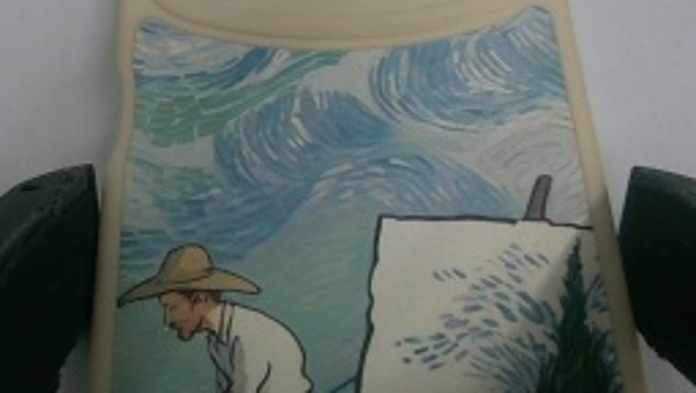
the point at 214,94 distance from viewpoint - 9 cm
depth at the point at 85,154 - 11 cm
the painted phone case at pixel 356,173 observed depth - 9 cm
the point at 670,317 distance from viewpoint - 8 cm
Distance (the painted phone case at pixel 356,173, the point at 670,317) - 5 cm
